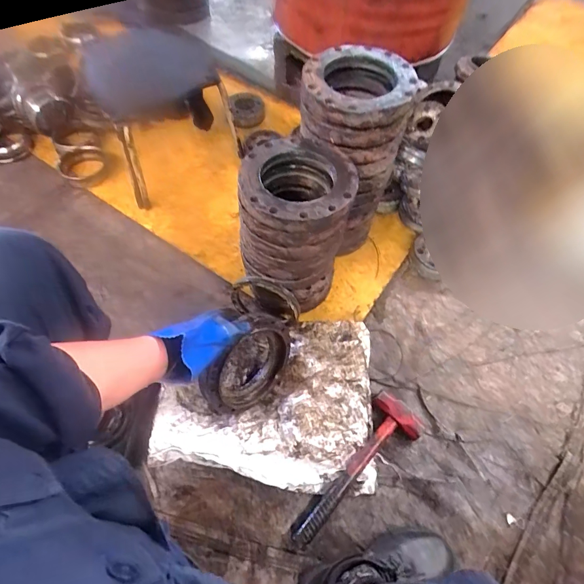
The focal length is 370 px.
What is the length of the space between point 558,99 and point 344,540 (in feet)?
4.60

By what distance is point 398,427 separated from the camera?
743 mm

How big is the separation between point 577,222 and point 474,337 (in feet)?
1.36

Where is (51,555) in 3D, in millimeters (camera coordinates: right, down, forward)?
(-148, 162, 227)

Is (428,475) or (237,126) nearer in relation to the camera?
(428,475)

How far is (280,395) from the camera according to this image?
77.0 centimetres

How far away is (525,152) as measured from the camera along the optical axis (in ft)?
3.37

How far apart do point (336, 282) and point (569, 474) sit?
0.60 m

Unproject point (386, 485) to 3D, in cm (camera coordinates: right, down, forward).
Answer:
(18.1, 37.1, 70.8)

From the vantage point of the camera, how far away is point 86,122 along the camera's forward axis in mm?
1344

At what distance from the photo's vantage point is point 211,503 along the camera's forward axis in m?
0.68

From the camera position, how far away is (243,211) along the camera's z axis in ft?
2.11

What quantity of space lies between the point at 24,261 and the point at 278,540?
0.60 metres

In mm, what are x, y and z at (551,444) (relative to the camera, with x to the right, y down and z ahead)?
(526, 310, 748)

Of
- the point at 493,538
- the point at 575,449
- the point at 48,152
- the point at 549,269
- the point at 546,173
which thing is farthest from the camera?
the point at 48,152

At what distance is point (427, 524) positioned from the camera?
2.208 ft

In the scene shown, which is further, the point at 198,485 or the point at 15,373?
the point at 198,485

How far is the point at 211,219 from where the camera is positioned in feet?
3.46

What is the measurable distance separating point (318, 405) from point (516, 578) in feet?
1.45

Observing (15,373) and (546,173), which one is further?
(546,173)

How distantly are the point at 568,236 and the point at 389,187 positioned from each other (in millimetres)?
453

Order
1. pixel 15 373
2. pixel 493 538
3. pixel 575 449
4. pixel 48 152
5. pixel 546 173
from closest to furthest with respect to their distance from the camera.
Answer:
1. pixel 15 373
2. pixel 493 538
3. pixel 575 449
4. pixel 546 173
5. pixel 48 152

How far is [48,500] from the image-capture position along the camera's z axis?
266mm
